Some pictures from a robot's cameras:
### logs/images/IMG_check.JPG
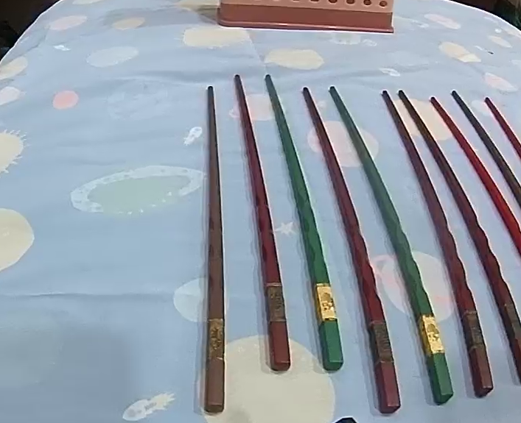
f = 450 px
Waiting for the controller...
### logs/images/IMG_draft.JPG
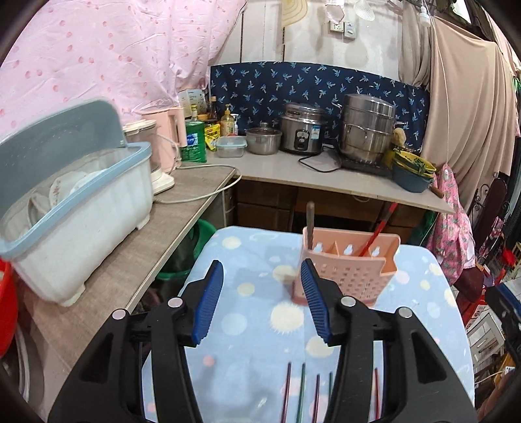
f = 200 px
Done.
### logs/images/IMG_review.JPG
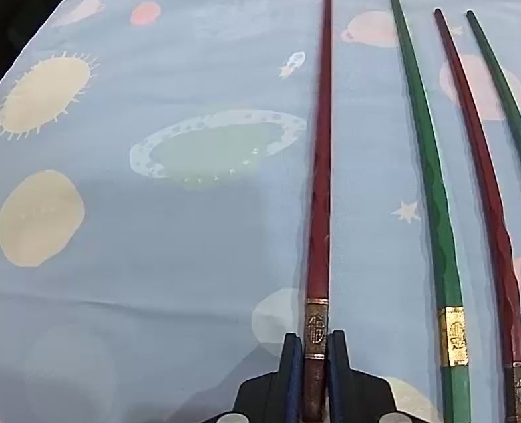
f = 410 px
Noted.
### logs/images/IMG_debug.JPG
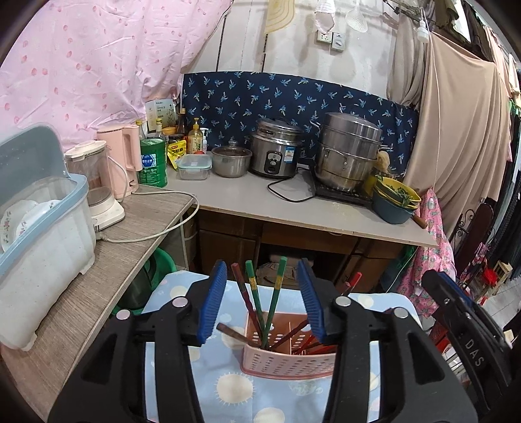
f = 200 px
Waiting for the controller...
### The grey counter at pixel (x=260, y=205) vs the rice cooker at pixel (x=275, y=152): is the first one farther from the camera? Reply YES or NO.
NO

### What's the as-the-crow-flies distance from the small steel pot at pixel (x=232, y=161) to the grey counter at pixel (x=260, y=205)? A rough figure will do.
About 0.27 metres

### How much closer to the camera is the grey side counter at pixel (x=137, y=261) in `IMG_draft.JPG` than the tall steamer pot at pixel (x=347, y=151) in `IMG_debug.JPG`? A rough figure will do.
0.39 metres

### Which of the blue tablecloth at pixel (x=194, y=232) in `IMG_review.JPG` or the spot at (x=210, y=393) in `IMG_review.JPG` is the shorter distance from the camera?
The spot at (x=210, y=393) in `IMG_review.JPG`

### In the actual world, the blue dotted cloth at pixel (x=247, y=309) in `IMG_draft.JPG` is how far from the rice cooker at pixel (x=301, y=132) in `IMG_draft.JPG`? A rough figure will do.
About 0.84 metres

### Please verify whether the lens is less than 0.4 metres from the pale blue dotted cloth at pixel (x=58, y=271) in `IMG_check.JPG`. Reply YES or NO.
YES

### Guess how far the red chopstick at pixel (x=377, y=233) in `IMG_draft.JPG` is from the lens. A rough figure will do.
About 0.31 metres

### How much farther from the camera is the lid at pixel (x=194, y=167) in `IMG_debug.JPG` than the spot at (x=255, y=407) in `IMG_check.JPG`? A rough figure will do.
0.62 metres

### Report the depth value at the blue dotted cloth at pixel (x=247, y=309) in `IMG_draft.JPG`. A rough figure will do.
About 0.34 metres

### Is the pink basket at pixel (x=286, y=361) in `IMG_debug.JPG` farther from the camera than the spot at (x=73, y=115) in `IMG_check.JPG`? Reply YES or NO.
NO

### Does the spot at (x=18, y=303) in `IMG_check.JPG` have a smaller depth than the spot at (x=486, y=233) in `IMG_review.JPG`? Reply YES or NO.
NO

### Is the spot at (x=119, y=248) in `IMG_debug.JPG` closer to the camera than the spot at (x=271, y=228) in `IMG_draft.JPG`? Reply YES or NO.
YES

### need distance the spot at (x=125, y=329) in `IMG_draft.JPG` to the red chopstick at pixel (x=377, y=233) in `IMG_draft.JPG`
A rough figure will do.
About 0.36 metres

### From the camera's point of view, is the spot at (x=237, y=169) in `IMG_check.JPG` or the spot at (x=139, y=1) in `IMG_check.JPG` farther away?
The spot at (x=139, y=1) in `IMG_check.JPG`

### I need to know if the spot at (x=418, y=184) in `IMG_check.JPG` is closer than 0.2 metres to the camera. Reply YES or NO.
NO

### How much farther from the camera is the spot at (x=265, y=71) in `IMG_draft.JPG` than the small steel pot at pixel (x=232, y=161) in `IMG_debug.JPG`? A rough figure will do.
0.15 metres

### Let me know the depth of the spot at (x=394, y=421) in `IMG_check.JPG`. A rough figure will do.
About 0.16 metres

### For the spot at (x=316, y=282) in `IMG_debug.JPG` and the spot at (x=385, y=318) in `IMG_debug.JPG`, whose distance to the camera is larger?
The spot at (x=316, y=282) in `IMG_debug.JPG`

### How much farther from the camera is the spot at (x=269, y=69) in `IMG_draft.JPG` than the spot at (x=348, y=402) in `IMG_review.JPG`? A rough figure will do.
0.91 metres

